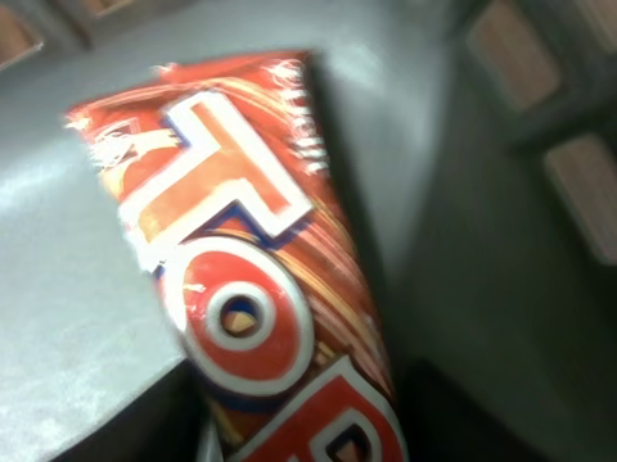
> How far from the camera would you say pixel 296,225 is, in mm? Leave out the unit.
82
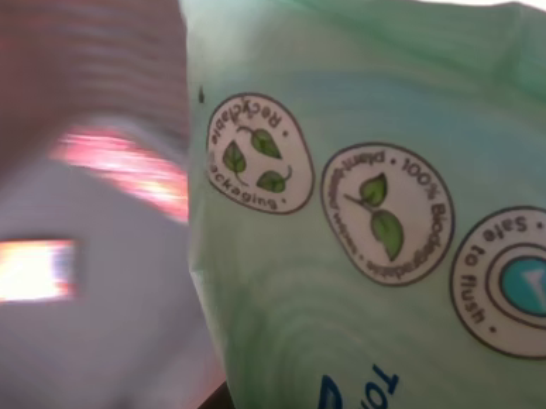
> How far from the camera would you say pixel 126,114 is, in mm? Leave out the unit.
527
